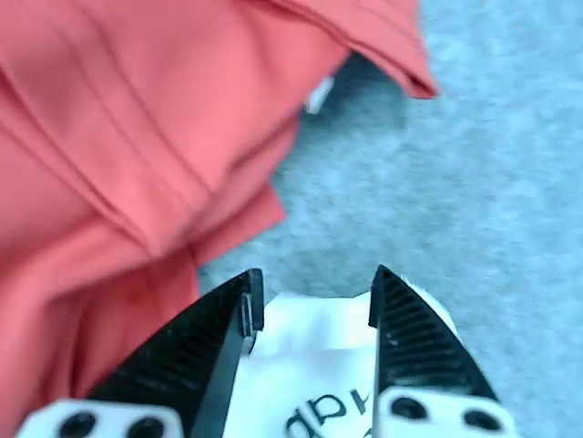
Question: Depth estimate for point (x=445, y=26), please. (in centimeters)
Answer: Somewhere near 18 cm.

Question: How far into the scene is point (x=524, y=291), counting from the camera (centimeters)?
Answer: I'd say 22 cm.

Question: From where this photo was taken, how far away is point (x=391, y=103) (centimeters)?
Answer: About 18 cm.

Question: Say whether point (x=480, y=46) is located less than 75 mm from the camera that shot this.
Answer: No

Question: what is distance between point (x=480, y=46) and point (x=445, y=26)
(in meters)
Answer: Roughly 0.02 m.

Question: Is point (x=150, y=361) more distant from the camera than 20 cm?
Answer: No

